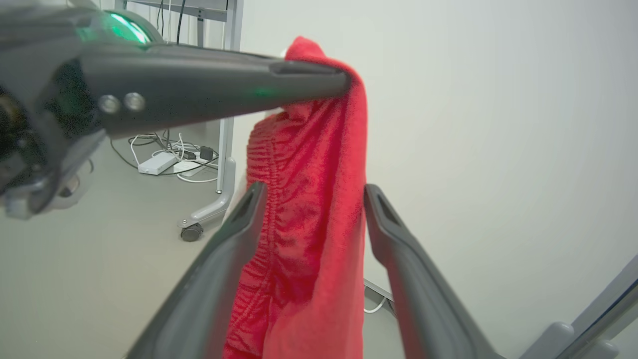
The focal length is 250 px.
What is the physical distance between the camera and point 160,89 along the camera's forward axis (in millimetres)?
61

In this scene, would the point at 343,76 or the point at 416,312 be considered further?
the point at 343,76

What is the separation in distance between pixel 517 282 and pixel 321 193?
1.992 ft

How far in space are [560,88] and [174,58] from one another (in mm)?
556

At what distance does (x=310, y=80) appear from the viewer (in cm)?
7.8

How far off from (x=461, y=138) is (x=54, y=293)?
97.6 centimetres

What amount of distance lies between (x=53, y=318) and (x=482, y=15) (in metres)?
1.05

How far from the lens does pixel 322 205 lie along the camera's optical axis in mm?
111

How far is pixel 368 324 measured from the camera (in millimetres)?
651

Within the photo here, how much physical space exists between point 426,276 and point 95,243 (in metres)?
0.94

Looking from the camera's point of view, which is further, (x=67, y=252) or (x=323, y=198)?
(x=67, y=252)

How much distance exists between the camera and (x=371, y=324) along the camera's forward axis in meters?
0.66

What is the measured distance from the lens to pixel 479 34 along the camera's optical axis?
16.39 inches

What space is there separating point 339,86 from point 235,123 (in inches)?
29.95

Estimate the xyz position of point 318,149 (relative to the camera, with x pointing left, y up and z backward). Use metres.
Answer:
(-0.001, 0.012, -0.106)

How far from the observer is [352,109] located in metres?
0.09

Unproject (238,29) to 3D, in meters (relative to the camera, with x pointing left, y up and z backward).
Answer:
(0.219, 0.415, -0.673)

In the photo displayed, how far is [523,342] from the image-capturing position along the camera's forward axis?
0.52 meters

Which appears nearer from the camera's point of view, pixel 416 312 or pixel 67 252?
pixel 416 312

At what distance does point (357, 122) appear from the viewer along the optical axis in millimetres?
96

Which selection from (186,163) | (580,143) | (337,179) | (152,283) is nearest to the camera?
(337,179)

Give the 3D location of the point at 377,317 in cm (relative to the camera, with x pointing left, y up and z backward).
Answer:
(-17.2, -39.5, -67.8)

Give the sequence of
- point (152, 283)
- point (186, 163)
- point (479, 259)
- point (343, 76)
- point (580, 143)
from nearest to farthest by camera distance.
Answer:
point (343, 76) → point (580, 143) → point (479, 259) → point (152, 283) → point (186, 163)
